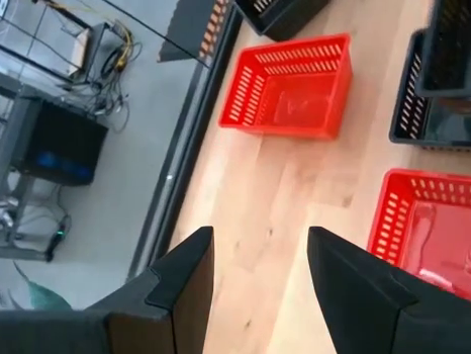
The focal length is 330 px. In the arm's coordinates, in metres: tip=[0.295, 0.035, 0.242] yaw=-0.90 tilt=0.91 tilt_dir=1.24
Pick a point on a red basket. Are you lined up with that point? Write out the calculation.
Red basket: pixel (290, 84)
Going straight down, the gripper lands at: (397, 287)
Gap right in the picture ≈ -0.087 m
Gap up in the picture ≈ 0.265 m
Picture right, in the arm's axes = (cos(yaw), sin(yaw)) = (cos(-0.90), sin(-0.90)) = (0.622, -0.783)
Picture up, in the arm's axes = (-sin(yaw), cos(yaw)) = (0.783, 0.622)
Move = gap right × picture right + gap up × picture up = -0.087 × (0.622, -0.783) + 0.265 × (0.783, 0.622) = (0.153, 0.233) m
New position = tip + move = (0.295, 0.035) + (0.153, 0.233) = (0.448, 0.268) m
Distance to move = √(0.153² + 0.233²) = 0.279 m
Lined up (within 0.02 m)? 0.279 ≥ 0.02, so no
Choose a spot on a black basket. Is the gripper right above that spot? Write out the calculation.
Black basket: pixel (427, 126)
Going straight down, the gripper lands at: (397, 287)
Gap right in the picture ≈ 0.054 m
Gap up in the picture ≈ 0.147 m
Picture right, in the arm's axes = (cos(yaw), sin(yaw)) = (cos(-0.90), sin(-0.90)) = (0.622, -0.783)
Picture up, in the arm's axes = (-sin(yaw), cos(yaw)) = (0.783, 0.622)
Move = gap right × picture right + gap up × picture up = 0.054 × (0.622, -0.783) + 0.147 × (0.783, 0.622) = (0.149, 0.049) m
New position = tip + move = (0.295, 0.035) + (0.149, 0.049) = (0.444, 0.084) m
Distance to move = √(0.149² + 0.049²) = 0.157 m
Lined up (within 0.02 m)? 0.157 ≥ 0.02, so no
